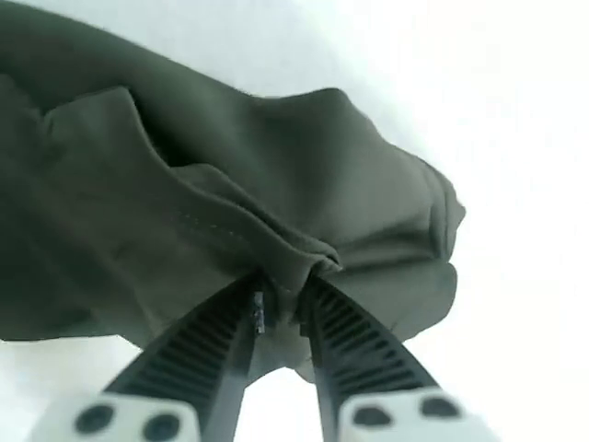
<question>What depth would a depth sensor at the camera report for the spot at (x=490, y=238) in inches?</question>
<answer>Approximately 8.2 inches</answer>
<question>What depth would a depth sensor at the camera report for the spot at (x=258, y=78) in inches?</question>
<answer>Approximately 7.2 inches</answer>
<question>What depth would a depth sensor at the camera report for the spot at (x=233, y=75) in inches?</question>
<answer>Approximately 7.2 inches</answer>
